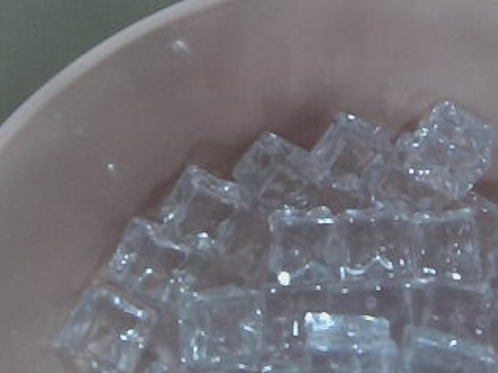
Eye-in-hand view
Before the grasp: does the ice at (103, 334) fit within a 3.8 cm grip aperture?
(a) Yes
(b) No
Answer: (a) Yes
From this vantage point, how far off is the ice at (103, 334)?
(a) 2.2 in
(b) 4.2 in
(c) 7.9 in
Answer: (c) 7.9 in
